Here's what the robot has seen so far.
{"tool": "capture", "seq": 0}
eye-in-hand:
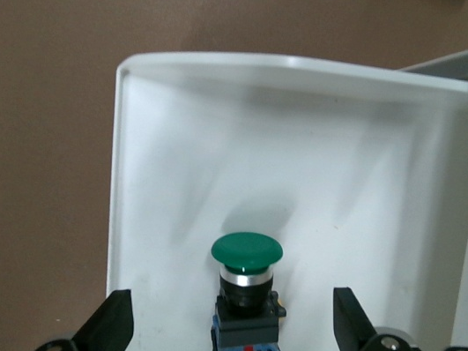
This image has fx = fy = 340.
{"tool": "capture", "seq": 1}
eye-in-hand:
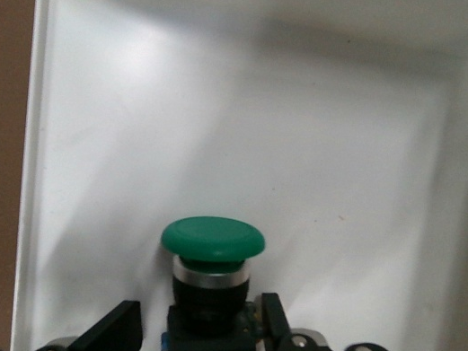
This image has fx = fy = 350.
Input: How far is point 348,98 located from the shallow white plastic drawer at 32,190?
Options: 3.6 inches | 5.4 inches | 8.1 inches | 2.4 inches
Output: 5.4 inches
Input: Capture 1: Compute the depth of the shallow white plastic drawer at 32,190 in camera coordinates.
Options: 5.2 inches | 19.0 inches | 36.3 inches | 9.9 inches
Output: 5.2 inches
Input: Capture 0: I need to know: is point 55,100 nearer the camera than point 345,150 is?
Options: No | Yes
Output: No
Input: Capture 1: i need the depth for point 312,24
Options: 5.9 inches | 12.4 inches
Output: 5.9 inches
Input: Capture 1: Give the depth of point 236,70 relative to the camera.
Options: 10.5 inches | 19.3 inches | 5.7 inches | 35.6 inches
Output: 5.7 inches
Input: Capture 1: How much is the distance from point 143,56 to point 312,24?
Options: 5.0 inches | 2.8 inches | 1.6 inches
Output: 2.8 inches
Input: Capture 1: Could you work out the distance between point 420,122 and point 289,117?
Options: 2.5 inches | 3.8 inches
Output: 2.5 inches
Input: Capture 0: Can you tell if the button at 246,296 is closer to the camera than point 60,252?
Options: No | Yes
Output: Yes
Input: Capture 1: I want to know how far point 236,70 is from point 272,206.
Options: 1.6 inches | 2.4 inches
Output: 2.4 inches
